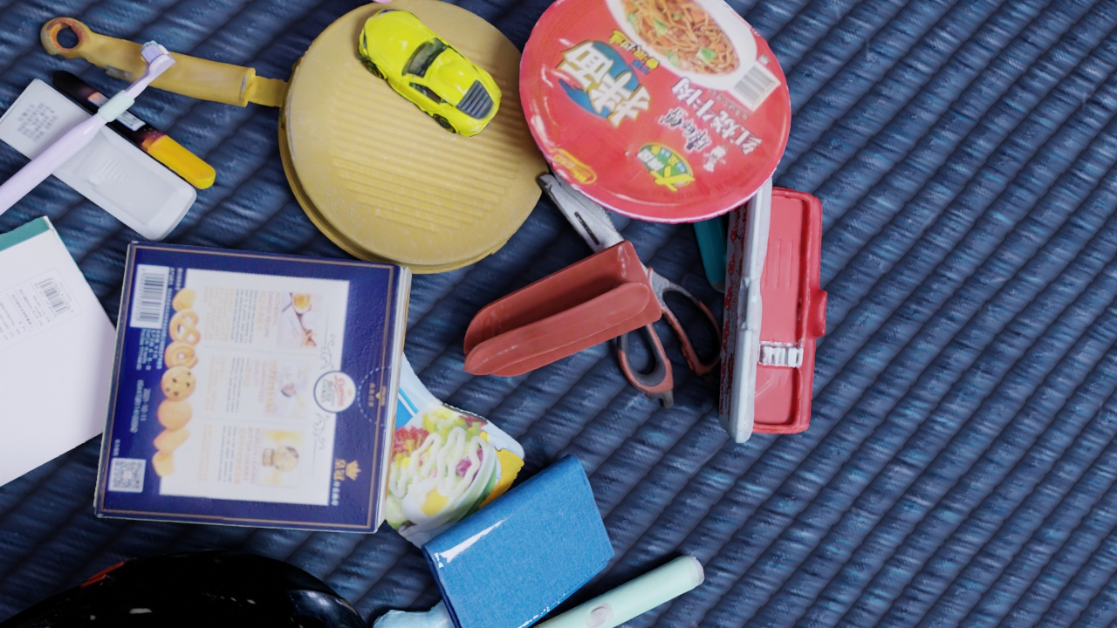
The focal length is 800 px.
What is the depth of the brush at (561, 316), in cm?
57.8
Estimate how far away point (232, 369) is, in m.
0.516
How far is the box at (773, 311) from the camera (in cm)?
62.8
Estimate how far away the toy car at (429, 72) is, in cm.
54.7
